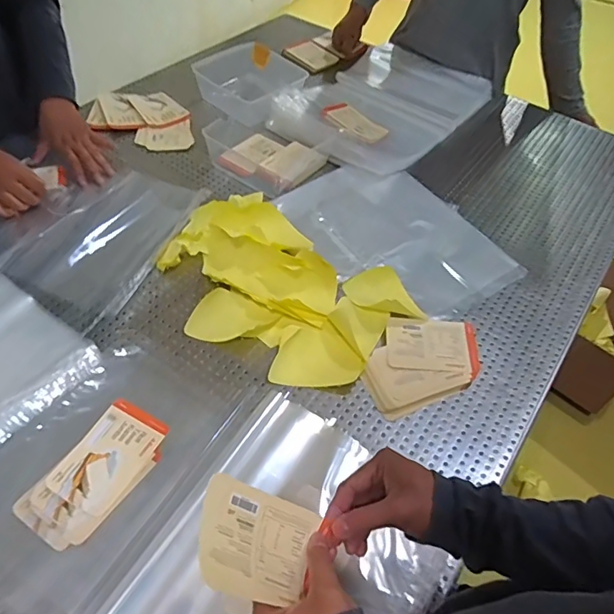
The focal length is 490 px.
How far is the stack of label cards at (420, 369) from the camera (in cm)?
69.8
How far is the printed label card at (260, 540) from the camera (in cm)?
38.2
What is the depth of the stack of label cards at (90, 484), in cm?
58.6
